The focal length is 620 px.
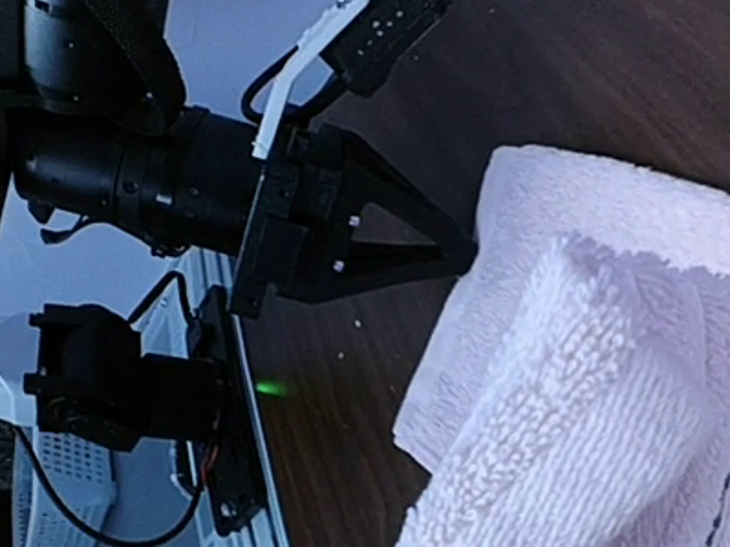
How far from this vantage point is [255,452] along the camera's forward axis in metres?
0.418

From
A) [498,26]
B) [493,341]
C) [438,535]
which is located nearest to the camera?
[438,535]

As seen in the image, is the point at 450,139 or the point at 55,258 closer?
the point at 450,139

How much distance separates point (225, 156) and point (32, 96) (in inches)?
3.22

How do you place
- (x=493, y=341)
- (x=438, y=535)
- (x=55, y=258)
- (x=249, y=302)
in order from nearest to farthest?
1. (x=438, y=535)
2. (x=249, y=302)
3. (x=493, y=341)
4. (x=55, y=258)

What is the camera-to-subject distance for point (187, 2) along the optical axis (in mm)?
434

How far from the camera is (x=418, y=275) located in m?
0.277

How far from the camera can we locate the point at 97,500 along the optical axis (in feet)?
2.173

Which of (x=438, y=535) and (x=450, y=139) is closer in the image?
(x=438, y=535)

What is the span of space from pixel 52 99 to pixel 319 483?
25.4cm

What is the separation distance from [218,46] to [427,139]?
0.226m

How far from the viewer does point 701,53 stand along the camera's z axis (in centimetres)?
20.9

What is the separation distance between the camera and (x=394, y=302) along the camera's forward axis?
0.330 meters

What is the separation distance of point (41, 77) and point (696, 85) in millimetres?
244

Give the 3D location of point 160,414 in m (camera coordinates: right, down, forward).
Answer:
(-0.149, 0.099, 0.424)

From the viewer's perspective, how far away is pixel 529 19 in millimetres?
293

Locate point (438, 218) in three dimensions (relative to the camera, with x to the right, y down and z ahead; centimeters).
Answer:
(3.2, -2.4, 26.7)

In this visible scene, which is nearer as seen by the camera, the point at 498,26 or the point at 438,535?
the point at 438,535

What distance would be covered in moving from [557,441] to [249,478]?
35.6cm

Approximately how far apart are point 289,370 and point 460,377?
0.157 meters

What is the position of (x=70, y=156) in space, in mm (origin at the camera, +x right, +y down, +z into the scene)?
(-121, -48, 232)

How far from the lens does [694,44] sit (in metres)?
0.212

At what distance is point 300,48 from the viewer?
224mm
